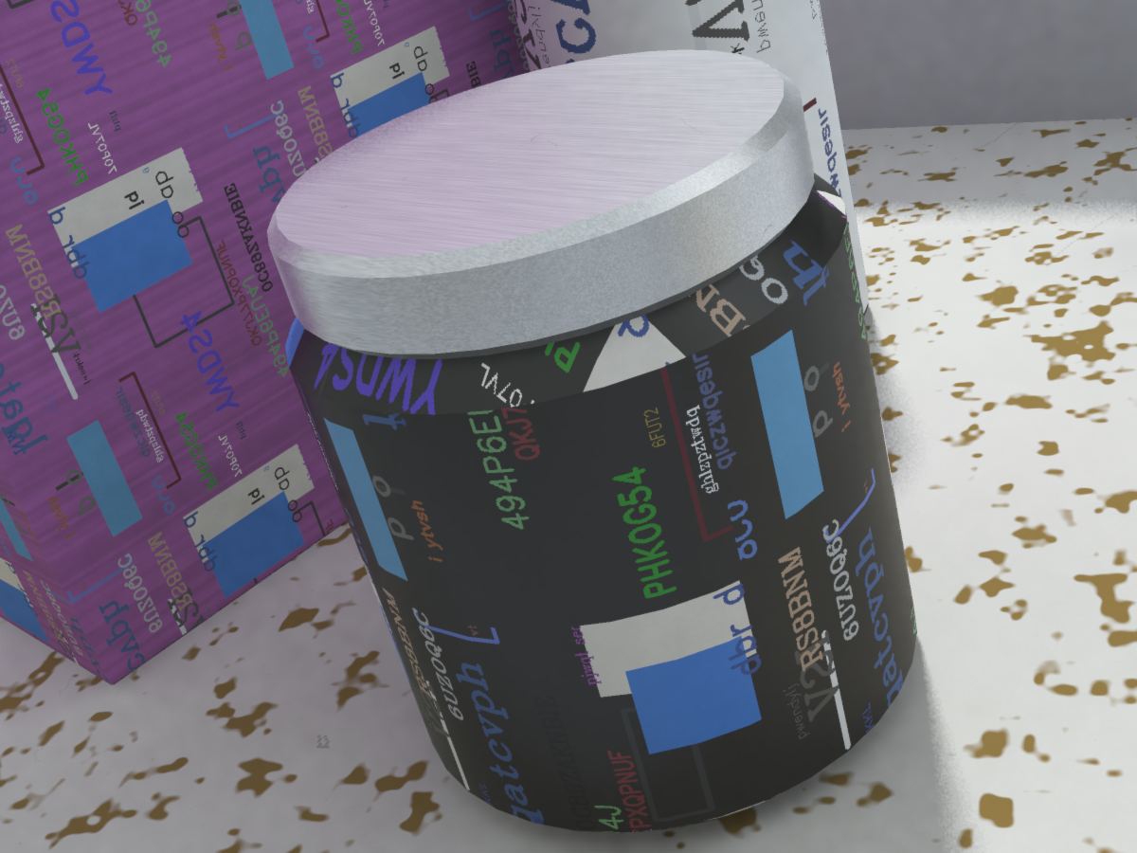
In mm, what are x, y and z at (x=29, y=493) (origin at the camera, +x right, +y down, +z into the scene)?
(-102, 13, 283)

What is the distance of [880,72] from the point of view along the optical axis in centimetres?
46.3

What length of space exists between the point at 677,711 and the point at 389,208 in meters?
0.081

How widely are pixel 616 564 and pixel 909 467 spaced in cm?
11.9

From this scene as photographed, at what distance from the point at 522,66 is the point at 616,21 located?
0.168ft

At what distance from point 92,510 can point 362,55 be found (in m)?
0.111

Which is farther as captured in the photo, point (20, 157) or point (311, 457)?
point (311, 457)

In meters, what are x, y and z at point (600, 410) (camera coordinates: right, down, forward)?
(0.004, -0.002, 0.188)

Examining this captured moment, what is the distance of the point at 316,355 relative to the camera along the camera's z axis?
21.0cm

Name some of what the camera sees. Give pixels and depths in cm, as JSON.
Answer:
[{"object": "jar", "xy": [607, 434], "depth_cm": 19.0}]

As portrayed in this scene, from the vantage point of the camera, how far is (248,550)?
321 mm

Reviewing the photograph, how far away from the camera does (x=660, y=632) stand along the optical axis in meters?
0.205

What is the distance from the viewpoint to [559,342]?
0.189m

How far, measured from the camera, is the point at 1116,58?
1.387ft

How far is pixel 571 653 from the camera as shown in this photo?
207 mm

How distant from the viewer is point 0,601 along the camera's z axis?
331 mm

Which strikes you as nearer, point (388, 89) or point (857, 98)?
point (388, 89)

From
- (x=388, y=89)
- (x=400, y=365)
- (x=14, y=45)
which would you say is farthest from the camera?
(x=388, y=89)
